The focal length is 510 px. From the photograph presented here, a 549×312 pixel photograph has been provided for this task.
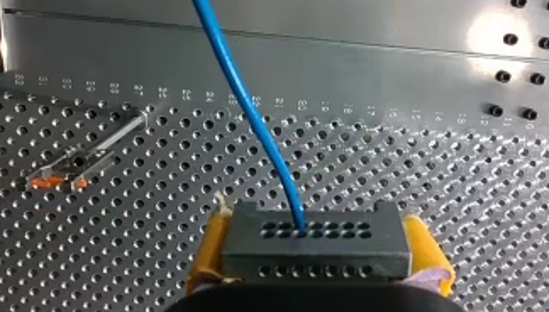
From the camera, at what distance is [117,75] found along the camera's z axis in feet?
1.449

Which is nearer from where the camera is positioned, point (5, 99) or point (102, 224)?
point (5, 99)

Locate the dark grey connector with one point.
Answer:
(316, 251)

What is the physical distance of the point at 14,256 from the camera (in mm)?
499

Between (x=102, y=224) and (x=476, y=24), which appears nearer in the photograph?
(x=476, y=24)

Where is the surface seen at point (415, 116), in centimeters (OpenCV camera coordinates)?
(12.3, -3.5, 43.8)

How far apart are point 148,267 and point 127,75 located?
18.2 cm

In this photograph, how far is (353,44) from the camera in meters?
0.423

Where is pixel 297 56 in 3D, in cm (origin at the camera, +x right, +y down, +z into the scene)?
(1.9, -8.3, 42.8)

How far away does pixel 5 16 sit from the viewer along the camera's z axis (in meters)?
0.432

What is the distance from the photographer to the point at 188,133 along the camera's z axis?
1.487ft

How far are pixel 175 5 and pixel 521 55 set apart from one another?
0.289 m

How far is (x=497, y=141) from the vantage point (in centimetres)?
44.0

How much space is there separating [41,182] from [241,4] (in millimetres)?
209

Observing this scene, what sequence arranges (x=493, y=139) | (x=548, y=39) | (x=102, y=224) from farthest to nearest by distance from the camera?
(x=102, y=224) > (x=493, y=139) > (x=548, y=39)

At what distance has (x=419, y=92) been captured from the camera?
1.414ft

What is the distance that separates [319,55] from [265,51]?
46mm

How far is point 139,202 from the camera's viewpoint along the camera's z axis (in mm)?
480
